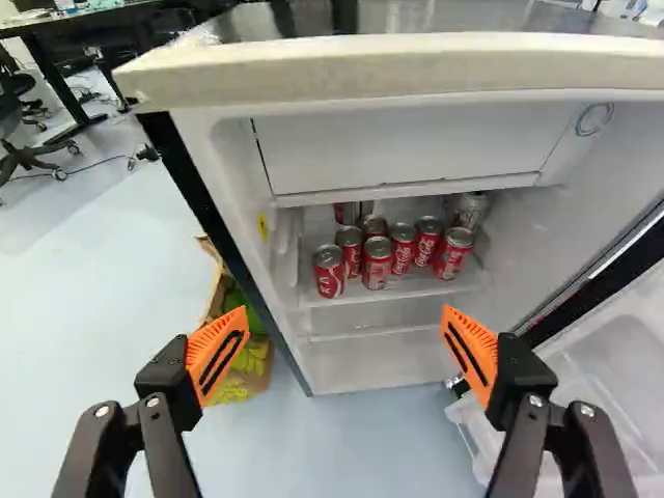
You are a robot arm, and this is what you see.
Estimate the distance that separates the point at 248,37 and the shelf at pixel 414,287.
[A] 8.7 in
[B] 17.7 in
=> B
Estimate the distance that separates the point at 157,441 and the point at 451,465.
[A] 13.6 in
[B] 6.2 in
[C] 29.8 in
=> C
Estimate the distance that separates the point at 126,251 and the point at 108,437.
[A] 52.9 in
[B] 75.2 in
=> A
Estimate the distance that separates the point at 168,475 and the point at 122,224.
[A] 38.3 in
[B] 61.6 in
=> B
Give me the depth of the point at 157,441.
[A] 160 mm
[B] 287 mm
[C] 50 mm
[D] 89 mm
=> D
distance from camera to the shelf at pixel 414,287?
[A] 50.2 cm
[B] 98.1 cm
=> A
